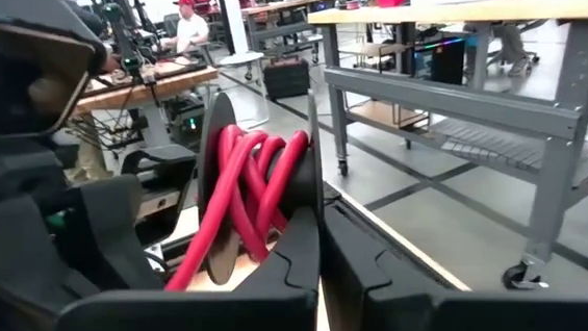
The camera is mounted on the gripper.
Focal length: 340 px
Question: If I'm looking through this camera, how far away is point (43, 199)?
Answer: About 11.2 cm from the camera.

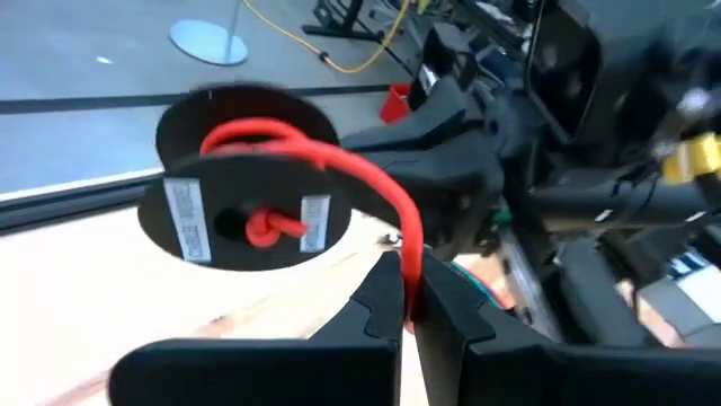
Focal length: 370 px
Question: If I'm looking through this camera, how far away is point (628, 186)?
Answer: About 16.6 cm from the camera.

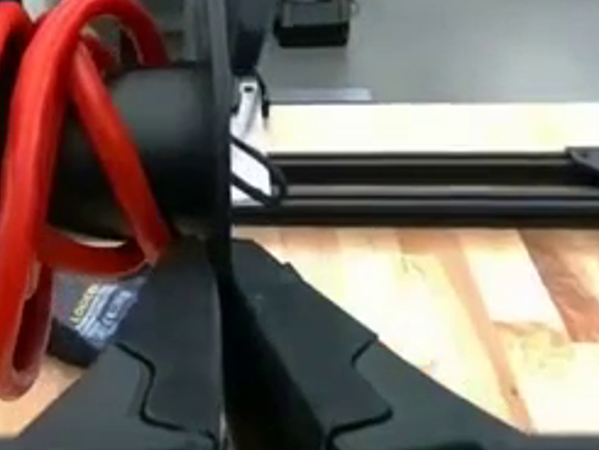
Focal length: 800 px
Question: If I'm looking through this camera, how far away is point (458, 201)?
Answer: About 63.7 cm from the camera.

